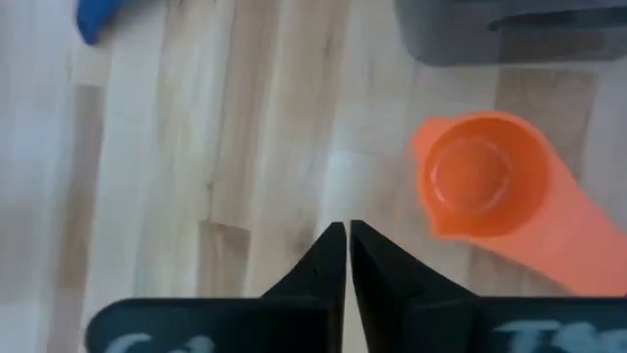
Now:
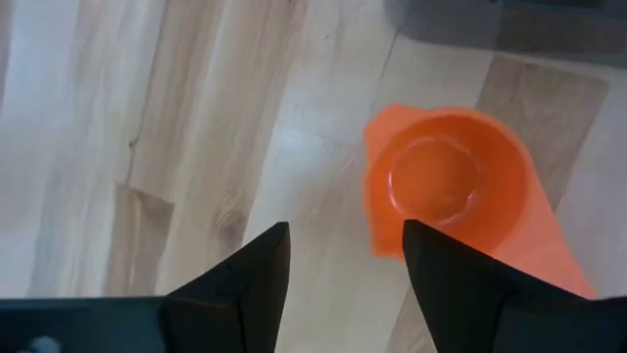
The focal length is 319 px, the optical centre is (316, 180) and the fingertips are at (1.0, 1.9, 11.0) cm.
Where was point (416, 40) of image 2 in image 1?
[434, 66]
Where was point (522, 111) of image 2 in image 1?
[533, 106]
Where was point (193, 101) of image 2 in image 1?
[258, 143]
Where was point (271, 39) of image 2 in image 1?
[316, 84]
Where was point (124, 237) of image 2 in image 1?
[210, 266]
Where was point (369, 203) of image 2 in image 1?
[425, 197]
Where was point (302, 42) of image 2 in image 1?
[341, 83]
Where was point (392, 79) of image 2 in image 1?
[419, 100]
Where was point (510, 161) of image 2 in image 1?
[533, 146]
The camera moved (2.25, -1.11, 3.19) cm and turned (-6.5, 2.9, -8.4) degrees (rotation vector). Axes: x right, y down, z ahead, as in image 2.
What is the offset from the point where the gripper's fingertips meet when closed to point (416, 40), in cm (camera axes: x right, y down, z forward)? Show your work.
In image 1: (434, 66)
Lens distortion: small
Corrected for the turn = (434, 66) rotated by (6.5, -2.9, 8.4) degrees = (439, 44)
Disparity in x = 439 - 416 = 23 px
Pixels from centre = 439 - 316 = 123 px
Depth = (focal length * move right - pixels from centre * move ahead) / disparity = (319 * 2.25 - 123 * 3.19) / 23 = (717.75 - 392.37) / 23 = 325.38 / 23 = 14.1 cm
Right of the camera = (x - centre x) * depth / focal length = (416 - 316) * 14.1 / 319 = 4.4 cm
Down from the camera = (y - centre y) * depth / focal length = (40 - 180) * 14.1 / 319 = -6.2 cm
Offset = (right, down, depth) - fingertips = (4.4, -6.2, 14.1) - (1.0, 1.9, 11.0) = (3.4, -8.1, 3.1) cm
Would the fingertips close on that exact spot? no
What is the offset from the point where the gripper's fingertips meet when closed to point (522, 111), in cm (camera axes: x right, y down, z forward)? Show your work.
In image 1: (533, 106)
Lens distortion: small
Corrected for the turn = (533, 106) rotated by (6.5, -2.9, 8.4) degrees = (527, 102)
Disparity in y = 102 - 111 = -9 px, too small to triangulate
Depth by eye: about 13.4 cm
Right of the camera = (x - centre x) * depth / focal length = (522 - 316) * 13.4 / 319 = 8.7 cm
Down from the camera = (y - centre y) * depth / focal length = (111 - 180) * 13.4 / 319 = -2.9 cm
Offset = (right, down, depth) - fingertips = (8.7, -2.9, 13.4) - (1.0, 1.9, 11.0) = (7.7, -4.8, 2.4) cm
Would the fingertips close on that exact spot? no
